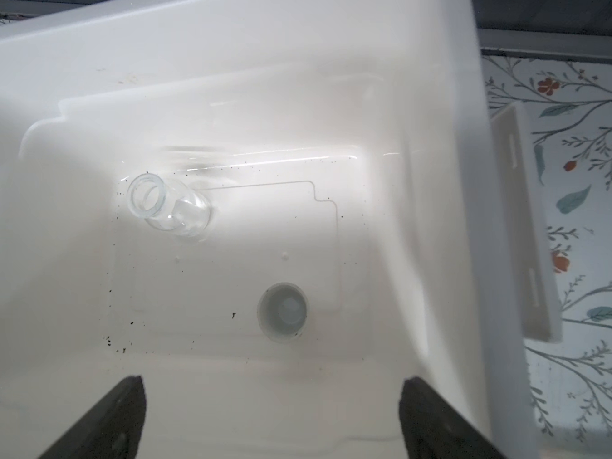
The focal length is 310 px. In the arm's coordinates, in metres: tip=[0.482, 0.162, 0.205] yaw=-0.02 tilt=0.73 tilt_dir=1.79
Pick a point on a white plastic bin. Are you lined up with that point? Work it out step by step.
White plastic bin: at (287, 83)
Where the gripper would land if lowered straight down: (312, 332)
Gap right in the image ≈ -0.004 m
Gap up in the image ≈ 0.161 m
Image right, in the arm's axes = (cos(yaw), sin(yaw)) = (cos(-0.02), sin(-0.02)) = (1.000, -0.020)
Image up, in the arm's axes = (-sin(yaw), cos(yaw)) = (0.020, 1.000)
Move = gap right × image right + gap up × image up = -0.004 × (1.000, -0.020) + 0.161 × (0.020, 1.000) = (-0.001, 0.161) m
New position = tip + move = (0.482, 0.162) + (-0.001, 0.161) = (0.481, 0.323) m
Distance to move = √((-0.001)² + 0.161²) = 0.161 m
Lined up (within 0.02 m)? 0.161 ≥ 0.02, so no
